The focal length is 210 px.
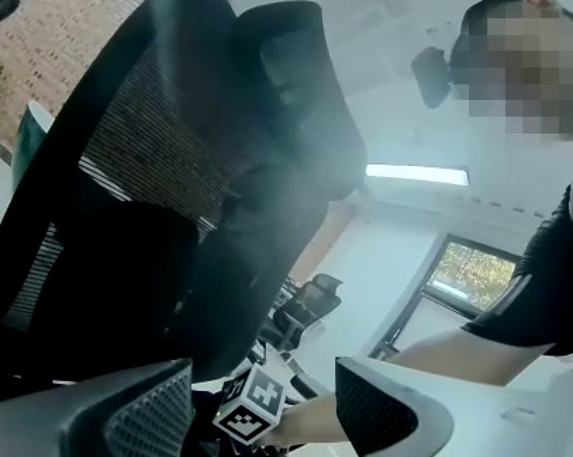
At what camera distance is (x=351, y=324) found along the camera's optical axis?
2416mm

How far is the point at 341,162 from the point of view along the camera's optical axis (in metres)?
0.409

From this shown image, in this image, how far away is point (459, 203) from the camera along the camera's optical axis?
237.6 centimetres

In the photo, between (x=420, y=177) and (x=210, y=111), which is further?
(x=420, y=177)

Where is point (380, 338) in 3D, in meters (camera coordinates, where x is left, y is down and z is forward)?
(-1.161, 1.283, 2.247)

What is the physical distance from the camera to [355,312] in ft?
8.133

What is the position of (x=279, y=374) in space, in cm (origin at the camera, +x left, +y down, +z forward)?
(5.6, 163.8, 204.0)

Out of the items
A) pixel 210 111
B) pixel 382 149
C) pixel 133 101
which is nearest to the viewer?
pixel 133 101

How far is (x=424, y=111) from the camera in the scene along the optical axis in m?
1.818

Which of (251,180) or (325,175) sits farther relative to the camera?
(325,175)

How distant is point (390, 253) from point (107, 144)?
3.041 m

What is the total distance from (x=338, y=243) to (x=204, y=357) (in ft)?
10.541

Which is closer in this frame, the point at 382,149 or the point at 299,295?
the point at 299,295

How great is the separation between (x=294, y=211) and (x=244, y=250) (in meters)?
0.134

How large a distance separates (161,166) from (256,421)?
332 millimetres

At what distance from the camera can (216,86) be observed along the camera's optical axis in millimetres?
238

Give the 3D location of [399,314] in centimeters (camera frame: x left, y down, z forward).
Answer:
(-140.2, 101.2, 232.9)

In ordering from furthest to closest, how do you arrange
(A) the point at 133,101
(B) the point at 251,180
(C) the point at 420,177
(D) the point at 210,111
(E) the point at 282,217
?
(C) the point at 420,177 → (E) the point at 282,217 → (B) the point at 251,180 → (D) the point at 210,111 → (A) the point at 133,101

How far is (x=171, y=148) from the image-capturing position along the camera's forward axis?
220 mm

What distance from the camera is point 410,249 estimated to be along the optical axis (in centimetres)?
260.0

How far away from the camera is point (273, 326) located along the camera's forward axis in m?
1.607

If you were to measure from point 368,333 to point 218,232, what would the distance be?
8.213 feet

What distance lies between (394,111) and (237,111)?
7.862ft
